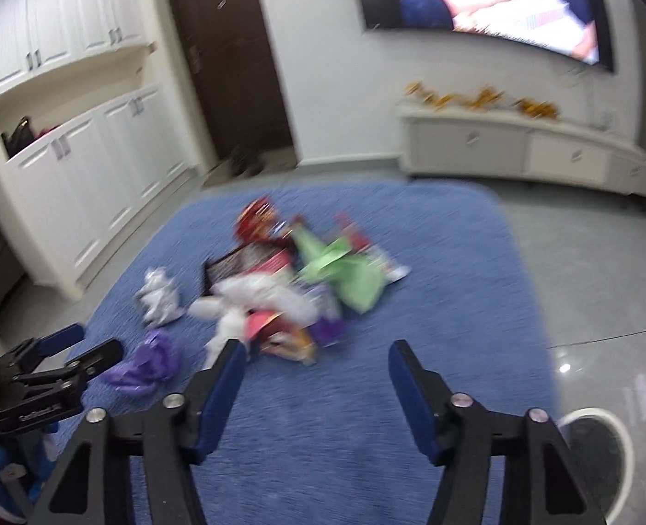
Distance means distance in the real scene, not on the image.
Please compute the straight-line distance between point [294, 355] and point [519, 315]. around 20.3 cm
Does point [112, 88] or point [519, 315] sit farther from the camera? point [112, 88]
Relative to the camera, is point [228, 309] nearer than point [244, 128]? yes
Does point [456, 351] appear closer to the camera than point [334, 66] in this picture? yes
